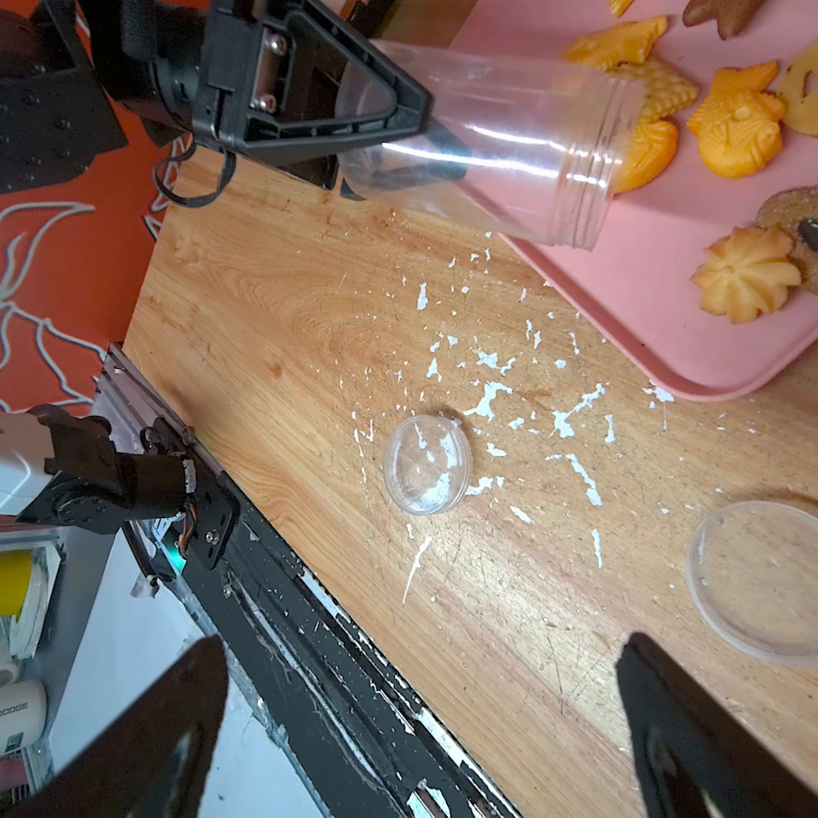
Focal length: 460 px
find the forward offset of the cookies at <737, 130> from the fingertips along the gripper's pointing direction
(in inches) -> About 7.6 in
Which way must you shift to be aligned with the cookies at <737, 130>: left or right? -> Right
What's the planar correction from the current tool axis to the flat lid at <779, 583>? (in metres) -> Right: 0.161 m; down: 0.075 m
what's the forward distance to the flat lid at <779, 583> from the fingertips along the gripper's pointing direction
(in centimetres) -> About 9.1 cm
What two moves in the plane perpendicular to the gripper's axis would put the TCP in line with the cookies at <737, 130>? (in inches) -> Right: 5.9 in; up: 3.8 in
